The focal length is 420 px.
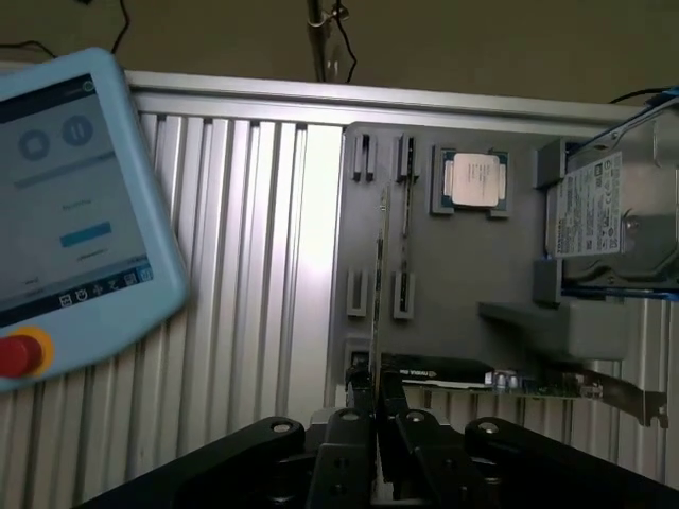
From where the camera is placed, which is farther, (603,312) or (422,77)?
(422,77)

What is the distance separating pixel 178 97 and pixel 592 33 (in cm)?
139.4

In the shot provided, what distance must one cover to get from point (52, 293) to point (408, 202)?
0.282 m

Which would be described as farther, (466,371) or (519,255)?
(519,255)

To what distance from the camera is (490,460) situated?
0.098m

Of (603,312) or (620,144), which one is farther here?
(620,144)

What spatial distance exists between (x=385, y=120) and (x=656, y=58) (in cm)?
138.7

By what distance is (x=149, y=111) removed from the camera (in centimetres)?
35.0

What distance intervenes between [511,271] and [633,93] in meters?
1.256

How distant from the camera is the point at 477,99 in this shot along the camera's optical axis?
0.354 m

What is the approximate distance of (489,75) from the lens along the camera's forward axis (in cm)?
124.4

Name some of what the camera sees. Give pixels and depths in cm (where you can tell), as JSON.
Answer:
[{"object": "hard drive", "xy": [601, 207], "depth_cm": 26.4}, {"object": "blue teach pendant", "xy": [63, 211], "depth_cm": 31.0}, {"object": "ram", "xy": [379, 278]}]

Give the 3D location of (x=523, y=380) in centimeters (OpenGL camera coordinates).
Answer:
(12.1, -7.9, -27.1)

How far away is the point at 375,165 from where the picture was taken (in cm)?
34.3

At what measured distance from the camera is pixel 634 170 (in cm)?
23.5

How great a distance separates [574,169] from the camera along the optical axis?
29.9 cm

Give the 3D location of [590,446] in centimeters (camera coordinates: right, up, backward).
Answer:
(20.8, -15.6, -34.2)

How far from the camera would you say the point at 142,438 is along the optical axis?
0.336 m
